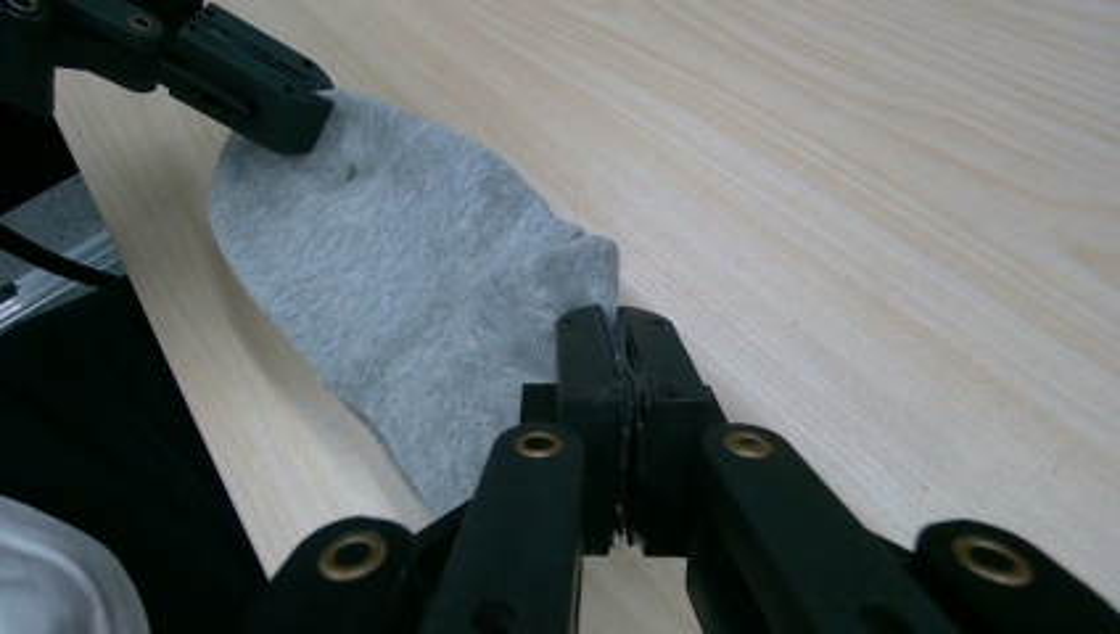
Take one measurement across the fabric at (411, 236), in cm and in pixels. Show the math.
Actual span ~ 7.8 cm
Edges: (313, 365), (479, 149)
Span in pixels = sqrt((479 - 313)**2 + (365 - 149)**2) = 272 px
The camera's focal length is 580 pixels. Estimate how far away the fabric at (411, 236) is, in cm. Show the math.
Distance from the camera = focal length * actual span / span in pixels = 580 * 7.8 / 272 = 16.6 cm
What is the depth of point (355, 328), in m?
0.166
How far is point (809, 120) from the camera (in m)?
0.216
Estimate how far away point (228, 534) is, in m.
0.243
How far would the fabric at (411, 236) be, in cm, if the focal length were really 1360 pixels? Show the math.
Distance from the camera = focal length * actual span / span in pixels = 1360 * 7.8 / 272 = 39.0 cm
